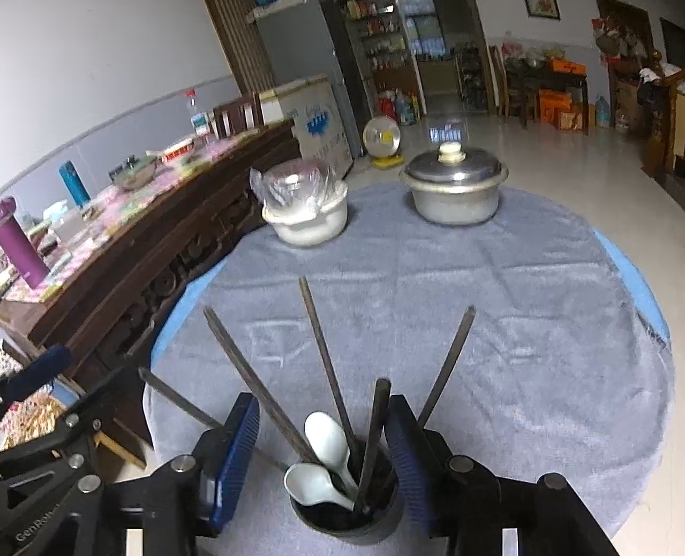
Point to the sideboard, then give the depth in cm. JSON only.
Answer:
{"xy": [109, 258], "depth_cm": 46.2}

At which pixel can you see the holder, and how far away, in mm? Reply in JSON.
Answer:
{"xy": [344, 516], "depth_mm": 198}

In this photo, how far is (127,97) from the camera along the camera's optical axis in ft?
4.377

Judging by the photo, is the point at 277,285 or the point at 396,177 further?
the point at 396,177

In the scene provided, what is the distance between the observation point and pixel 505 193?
0.685 metres

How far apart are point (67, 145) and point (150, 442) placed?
142.4 centimetres

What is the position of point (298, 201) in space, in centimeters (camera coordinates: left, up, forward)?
(8.0, 14.4, 60.0)

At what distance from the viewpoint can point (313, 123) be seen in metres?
2.059

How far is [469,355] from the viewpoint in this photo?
0.378m

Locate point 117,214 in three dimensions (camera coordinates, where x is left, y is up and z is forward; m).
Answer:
(0.522, 0.166, 0.636)

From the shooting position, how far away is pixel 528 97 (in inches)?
127.33

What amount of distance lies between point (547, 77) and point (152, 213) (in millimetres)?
4262

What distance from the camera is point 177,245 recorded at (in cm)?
61.6

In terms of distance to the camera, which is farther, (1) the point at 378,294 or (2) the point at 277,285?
(2) the point at 277,285

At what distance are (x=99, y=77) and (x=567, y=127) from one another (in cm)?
439.4

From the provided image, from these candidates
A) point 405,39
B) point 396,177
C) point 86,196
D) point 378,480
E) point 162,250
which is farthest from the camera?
point 405,39

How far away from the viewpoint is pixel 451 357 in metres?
0.166

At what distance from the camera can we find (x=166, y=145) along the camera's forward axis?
5.419 ft

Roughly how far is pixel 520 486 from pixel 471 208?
56.8 cm
